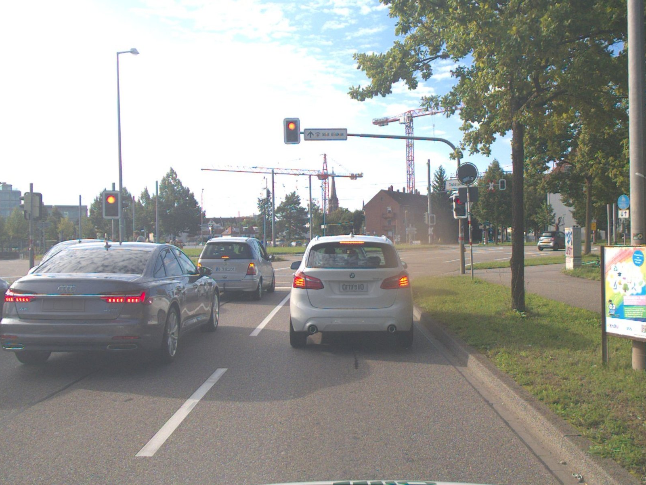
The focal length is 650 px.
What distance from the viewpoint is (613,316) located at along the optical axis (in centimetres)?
661

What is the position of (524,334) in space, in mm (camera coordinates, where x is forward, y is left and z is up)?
(9041, -2827, -1231)

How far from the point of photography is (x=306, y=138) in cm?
2644

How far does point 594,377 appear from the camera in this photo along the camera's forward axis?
20.5 ft

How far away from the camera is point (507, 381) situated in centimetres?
639

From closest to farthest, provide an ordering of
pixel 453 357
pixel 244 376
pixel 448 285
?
pixel 244 376
pixel 453 357
pixel 448 285

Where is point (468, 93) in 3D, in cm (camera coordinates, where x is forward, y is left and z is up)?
(1028, -231, 226)

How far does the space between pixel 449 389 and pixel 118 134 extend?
1028 inches

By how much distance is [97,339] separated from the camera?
7.22m

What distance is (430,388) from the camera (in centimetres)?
679

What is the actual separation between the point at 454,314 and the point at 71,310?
650 centimetres

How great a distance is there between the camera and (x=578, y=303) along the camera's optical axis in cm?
1292

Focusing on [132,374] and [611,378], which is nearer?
[611,378]

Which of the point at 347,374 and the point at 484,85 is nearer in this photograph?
the point at 347,374

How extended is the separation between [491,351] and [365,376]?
5.30 feet

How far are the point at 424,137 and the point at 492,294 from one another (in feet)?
41.8

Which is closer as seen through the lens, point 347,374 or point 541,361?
point 541,361

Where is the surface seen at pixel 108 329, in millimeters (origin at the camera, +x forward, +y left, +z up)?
(7215, 2341, -901)

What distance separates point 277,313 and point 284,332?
3.01 meters

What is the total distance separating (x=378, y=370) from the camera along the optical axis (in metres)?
7.66

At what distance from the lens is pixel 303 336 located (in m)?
9.14

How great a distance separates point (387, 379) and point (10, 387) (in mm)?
4095

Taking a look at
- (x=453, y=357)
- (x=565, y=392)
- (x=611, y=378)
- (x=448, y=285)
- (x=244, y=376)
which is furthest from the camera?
(x=448, y=285)
